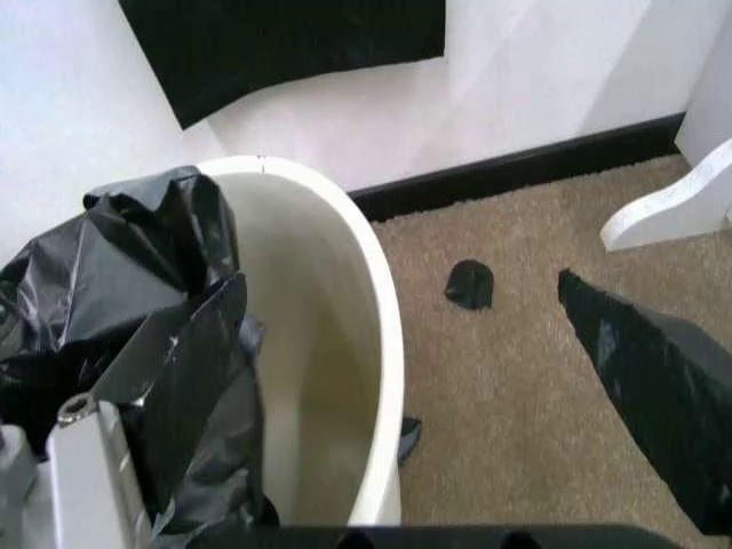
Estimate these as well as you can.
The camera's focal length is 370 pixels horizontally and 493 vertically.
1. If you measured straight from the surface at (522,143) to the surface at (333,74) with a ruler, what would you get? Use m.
0.276 meters.
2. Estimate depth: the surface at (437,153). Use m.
0.523 meters.
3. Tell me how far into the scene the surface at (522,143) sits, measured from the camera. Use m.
0.522 meters.
